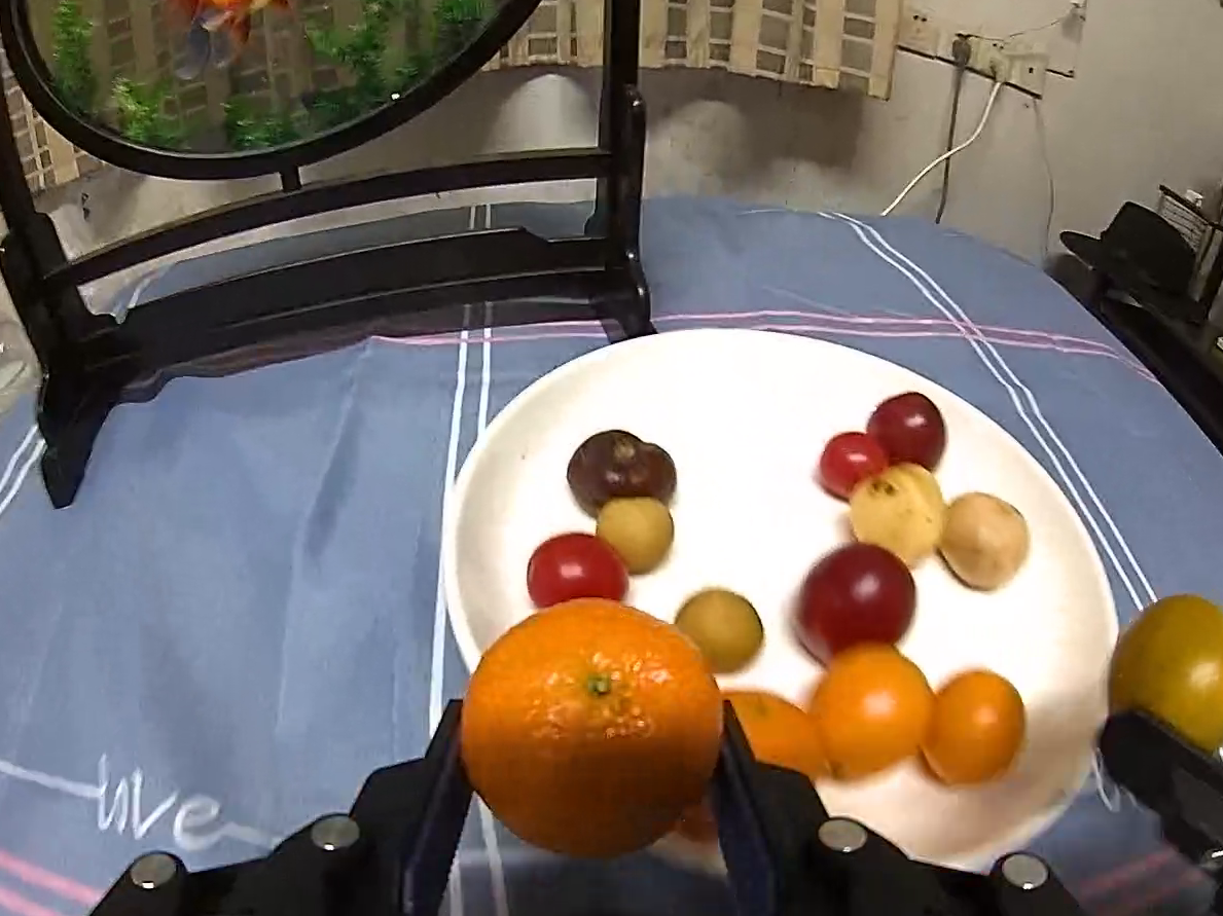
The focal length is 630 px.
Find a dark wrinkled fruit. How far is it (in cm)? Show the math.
Position in the image: (612, 464)
Edges: (568, 479), (671, 460)
Apparent span = √((671 - 568)² + (479 - 460)²) = 105 px
Real span ≈ 4.0 cm
Depth = focal length · real span / apparent span = 630 · 4.0 / 105 = 24.0 cm
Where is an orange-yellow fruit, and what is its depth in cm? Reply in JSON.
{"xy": [588, 715], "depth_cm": 9.2}
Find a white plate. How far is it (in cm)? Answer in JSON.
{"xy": [743, 408], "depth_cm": 27.9}
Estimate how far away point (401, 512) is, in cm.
25.0
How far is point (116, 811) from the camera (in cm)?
15.6
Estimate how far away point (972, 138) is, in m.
0.76
